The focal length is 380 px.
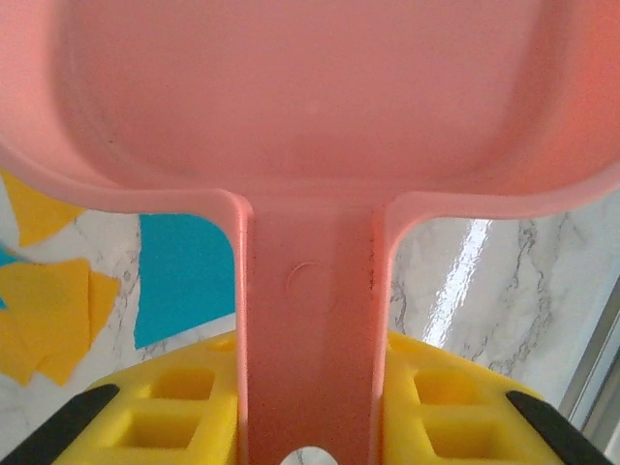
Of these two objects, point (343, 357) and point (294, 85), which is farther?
point (294, 85)

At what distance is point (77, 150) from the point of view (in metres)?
0.08

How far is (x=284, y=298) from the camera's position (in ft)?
0.20

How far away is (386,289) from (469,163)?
5.2 centimetres

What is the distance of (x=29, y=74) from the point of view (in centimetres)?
8.2

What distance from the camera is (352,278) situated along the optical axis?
60mm

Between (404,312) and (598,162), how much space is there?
140 mm

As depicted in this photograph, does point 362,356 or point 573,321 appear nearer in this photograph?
point 362,356

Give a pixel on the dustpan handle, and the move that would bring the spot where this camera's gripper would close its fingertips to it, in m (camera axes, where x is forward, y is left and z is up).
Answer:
[310, 310], offset (-0.034, 0.001, 0.017)

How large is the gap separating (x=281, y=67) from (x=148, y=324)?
161 mm

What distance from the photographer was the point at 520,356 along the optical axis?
19.9 centimetres

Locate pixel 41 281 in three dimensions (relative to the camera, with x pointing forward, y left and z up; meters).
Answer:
(0.200, 0.143, -0.027)

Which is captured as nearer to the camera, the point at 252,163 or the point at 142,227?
the point at 252,163

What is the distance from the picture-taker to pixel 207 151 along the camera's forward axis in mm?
95

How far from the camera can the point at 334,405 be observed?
63 millimetres

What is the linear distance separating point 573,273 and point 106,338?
0.25 m

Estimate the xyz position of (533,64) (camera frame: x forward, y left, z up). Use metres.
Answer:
(0.092, -0.055, 0.041)

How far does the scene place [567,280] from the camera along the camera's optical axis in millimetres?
192
